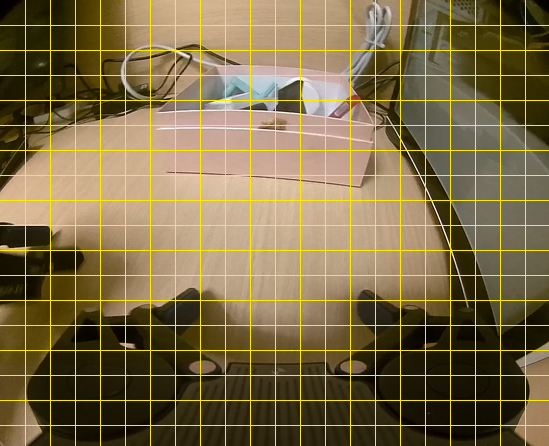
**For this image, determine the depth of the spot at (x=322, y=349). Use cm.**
14.0cm.

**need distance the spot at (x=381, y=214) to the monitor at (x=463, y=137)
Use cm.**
10.4cm.

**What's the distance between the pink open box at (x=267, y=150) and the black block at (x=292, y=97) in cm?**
8.4cm.

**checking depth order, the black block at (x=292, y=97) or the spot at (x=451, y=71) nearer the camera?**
The spot at (x=451, y=71).

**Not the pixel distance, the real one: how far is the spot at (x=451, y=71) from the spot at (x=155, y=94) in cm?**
47.3cm.

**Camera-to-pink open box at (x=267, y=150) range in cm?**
22.0cm.

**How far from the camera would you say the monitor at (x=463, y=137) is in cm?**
16.0cm.

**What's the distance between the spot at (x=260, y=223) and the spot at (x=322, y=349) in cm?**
10.7cm.

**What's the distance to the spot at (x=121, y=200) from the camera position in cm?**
21.7cm.

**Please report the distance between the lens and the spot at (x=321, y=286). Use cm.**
17.0cm.

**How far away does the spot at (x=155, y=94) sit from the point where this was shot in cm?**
40.0cm.

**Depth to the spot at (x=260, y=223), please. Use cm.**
20.5cm.

